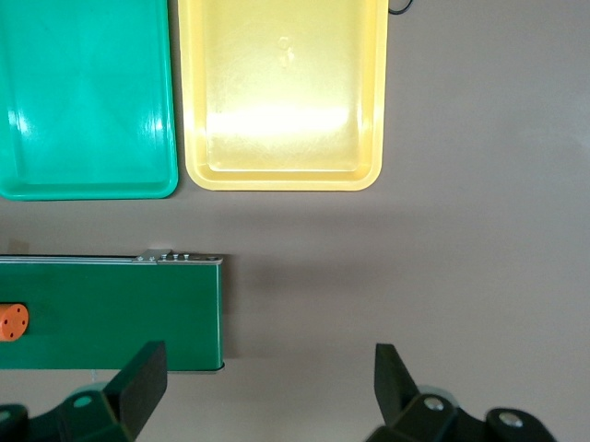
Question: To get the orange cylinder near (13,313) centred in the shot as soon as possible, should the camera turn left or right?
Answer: Left

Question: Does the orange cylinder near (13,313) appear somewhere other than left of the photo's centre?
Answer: No

